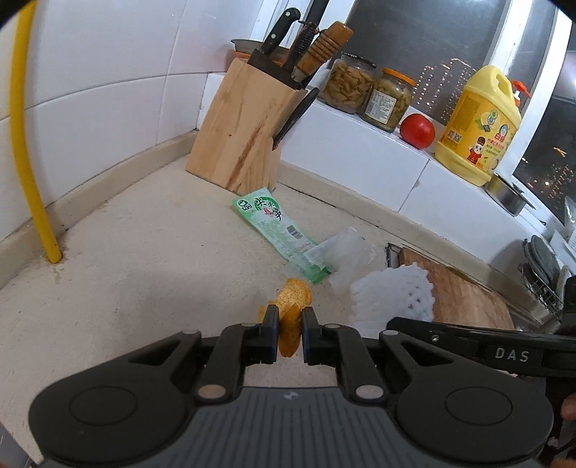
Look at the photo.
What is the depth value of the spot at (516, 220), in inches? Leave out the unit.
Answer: 16.7
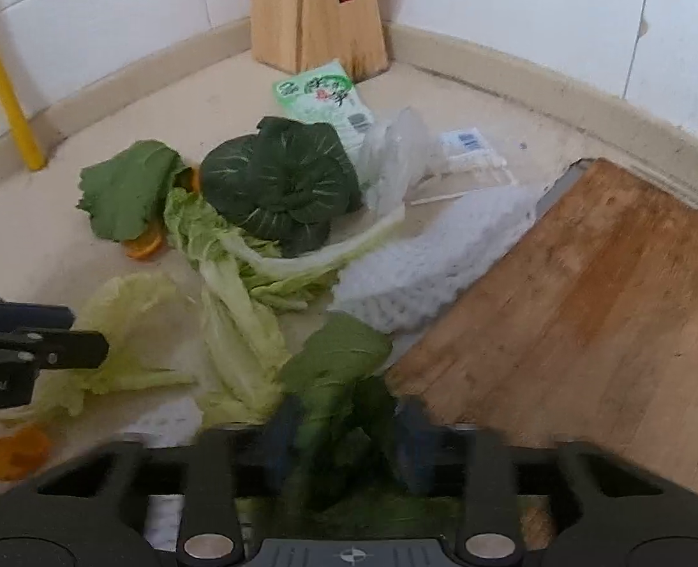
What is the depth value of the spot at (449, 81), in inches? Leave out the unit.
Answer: 17.9
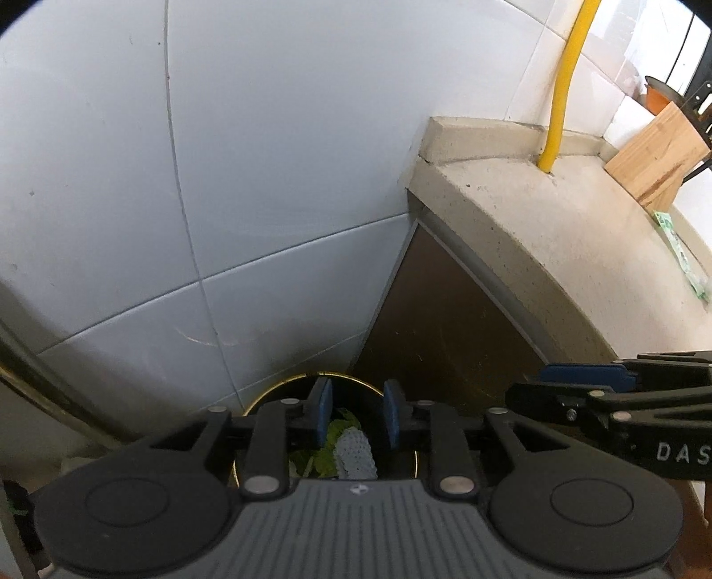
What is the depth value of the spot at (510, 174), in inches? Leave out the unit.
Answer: 11.9
